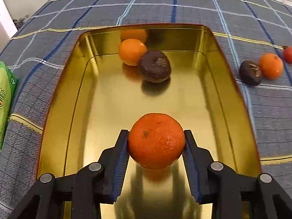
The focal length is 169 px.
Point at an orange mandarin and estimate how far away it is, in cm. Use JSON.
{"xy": [157, 140], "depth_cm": 9.5}
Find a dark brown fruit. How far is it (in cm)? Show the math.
Pixel: (155, 66)
Edge pixels: (148, 50), (160, 83)
Size in the image = √((160 − 148)² + (83 − 50)²) = 35 px
Actual size ≈ 4.2 cm
Distance from the camera = focal length × actual size ÷ size in the image = 169 × 4.2 ÷ 35 = 20.3 cm
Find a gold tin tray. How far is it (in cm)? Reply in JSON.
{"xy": [228, 81], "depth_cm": 16.1}
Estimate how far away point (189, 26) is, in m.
0.208
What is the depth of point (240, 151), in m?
0.133
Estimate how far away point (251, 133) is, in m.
0.117
